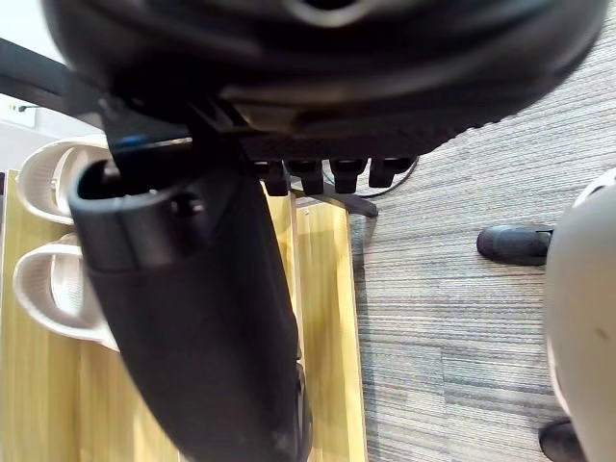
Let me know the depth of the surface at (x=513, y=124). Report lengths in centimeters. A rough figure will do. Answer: Around 50 centimeters.
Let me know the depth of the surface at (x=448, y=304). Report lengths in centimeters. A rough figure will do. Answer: Around 54 centimeters.
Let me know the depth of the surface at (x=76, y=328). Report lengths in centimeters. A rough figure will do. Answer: Around 25 centimeters.
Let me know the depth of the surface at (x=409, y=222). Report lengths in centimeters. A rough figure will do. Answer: Around 58 centimeters.
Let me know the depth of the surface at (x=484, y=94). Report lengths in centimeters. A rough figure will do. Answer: Around 5 centimeters.
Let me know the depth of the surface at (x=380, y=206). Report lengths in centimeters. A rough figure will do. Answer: Around 62 centimeters.
